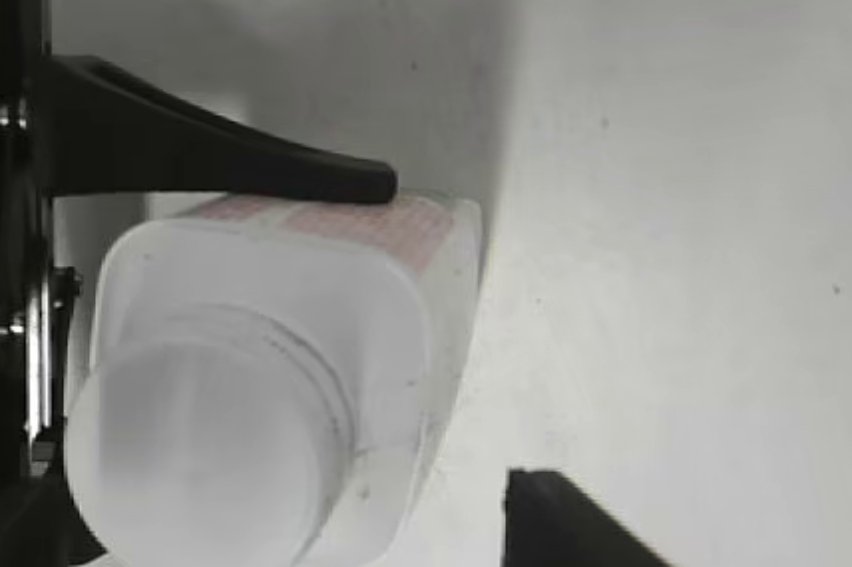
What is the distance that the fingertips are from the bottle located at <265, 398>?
It measures 0.019 m.

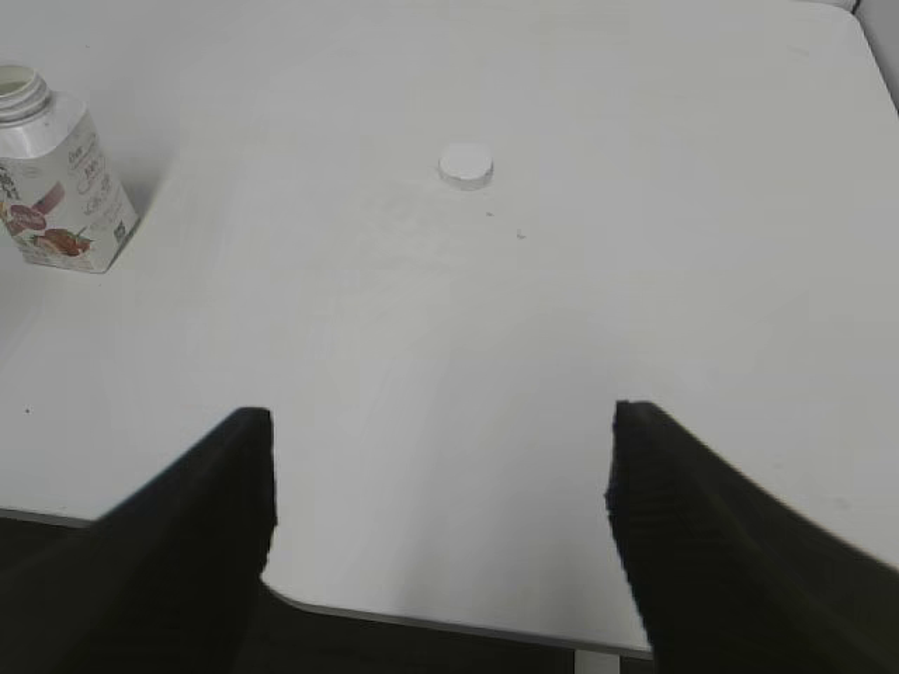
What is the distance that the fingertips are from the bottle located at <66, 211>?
It measures 0.358 m.

